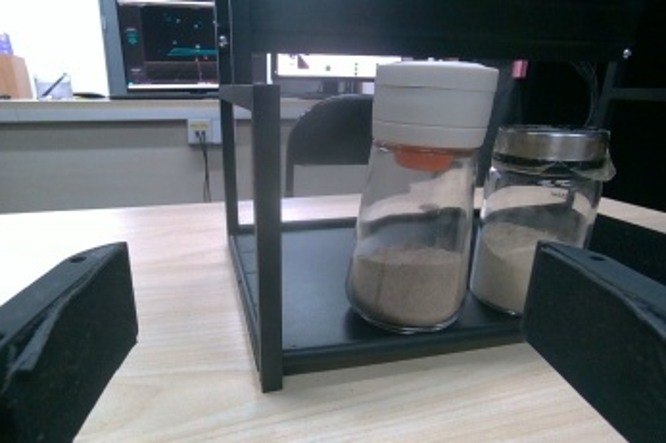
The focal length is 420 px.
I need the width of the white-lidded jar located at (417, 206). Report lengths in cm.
6.0

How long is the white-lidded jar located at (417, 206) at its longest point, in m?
0.146

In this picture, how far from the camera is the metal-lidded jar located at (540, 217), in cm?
25.8

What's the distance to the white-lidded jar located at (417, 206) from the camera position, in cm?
22.7

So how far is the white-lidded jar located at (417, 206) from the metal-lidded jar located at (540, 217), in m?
0.092

